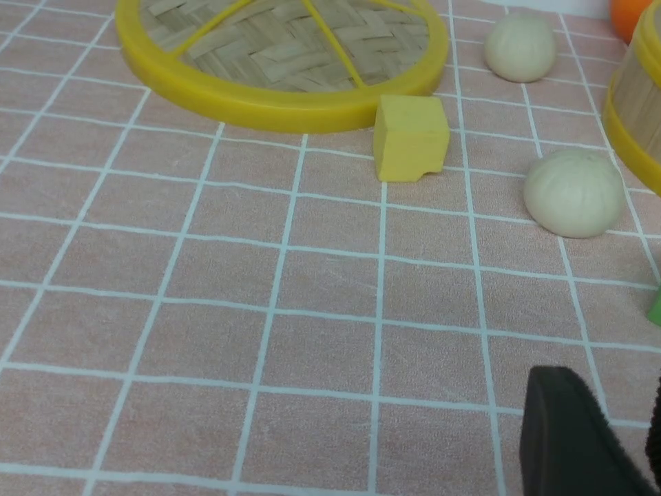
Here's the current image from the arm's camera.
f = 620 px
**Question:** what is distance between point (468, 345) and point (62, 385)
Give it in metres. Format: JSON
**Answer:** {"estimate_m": 0.167}

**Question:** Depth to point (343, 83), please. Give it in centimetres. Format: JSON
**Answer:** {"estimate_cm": 38.5}

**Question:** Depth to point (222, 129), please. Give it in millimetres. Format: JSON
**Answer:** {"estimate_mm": 371}

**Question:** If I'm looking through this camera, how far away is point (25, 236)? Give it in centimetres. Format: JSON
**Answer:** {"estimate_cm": 29.9}

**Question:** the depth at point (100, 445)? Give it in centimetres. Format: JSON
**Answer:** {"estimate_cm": 23.0}

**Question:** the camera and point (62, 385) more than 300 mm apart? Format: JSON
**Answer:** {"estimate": false}

